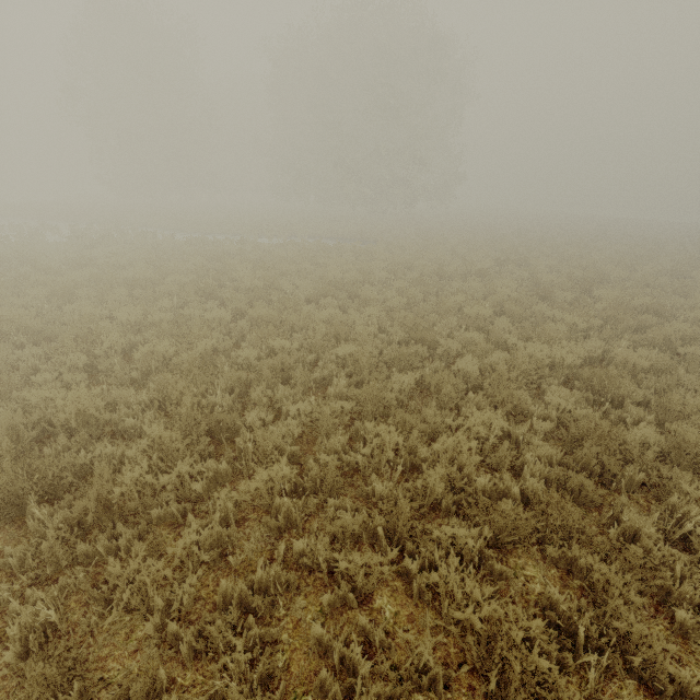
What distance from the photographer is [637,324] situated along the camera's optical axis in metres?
9.34

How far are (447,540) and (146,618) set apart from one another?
2.80m

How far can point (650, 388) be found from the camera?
642 centimetres

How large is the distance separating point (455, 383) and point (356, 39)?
33805 mm

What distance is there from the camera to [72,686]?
2.44m

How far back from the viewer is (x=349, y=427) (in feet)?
18.0

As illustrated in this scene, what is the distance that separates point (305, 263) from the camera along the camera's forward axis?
14.0m

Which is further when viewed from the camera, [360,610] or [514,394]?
[514,394]

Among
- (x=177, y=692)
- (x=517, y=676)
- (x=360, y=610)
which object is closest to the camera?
(x=517, y=676)

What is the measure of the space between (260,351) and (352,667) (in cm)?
533

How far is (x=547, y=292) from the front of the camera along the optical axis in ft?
36.4

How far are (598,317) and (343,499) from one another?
28.8 feet

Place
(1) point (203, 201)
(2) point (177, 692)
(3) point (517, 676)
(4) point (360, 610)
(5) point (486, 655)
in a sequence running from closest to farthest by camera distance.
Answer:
(3) point (517, 676) → (5) point (486, 655) → (2) point (177, 692) → (4) point (360, 610) → (1) point (203, 201)

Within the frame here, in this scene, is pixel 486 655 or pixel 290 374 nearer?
pixel 486 655

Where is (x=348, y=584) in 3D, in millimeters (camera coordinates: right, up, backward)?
(-15, -2091, -3119)

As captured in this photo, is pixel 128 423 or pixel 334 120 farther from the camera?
pixel 334 120

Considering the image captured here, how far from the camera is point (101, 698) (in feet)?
8.39

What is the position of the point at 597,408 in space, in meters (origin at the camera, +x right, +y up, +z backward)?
(4.15, -0.98, -5.87)

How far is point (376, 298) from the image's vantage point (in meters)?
10.3

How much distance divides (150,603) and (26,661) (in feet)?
2.62
